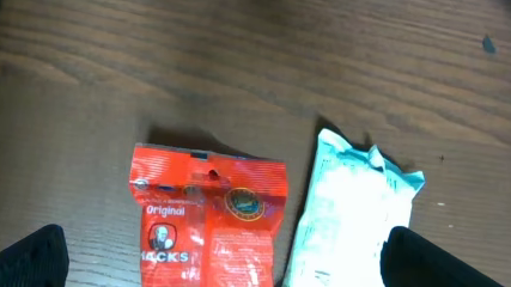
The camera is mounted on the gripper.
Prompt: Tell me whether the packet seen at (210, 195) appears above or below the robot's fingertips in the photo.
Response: above

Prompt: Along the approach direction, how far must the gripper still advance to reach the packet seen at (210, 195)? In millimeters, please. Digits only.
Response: 139

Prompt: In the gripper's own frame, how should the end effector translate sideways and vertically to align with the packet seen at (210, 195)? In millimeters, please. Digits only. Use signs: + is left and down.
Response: (+7, +94)

